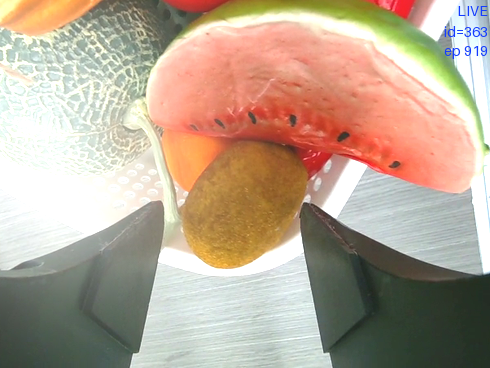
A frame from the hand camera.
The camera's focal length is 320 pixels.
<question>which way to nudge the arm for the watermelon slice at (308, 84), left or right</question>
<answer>Aligning the TCP with the watermelon slice at (308, 84) requires a shift to the right.</answer>
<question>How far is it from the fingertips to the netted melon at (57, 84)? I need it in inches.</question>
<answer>The separation between the fingertips and the netted melon at (57, 84) measures 4 in.</answer>
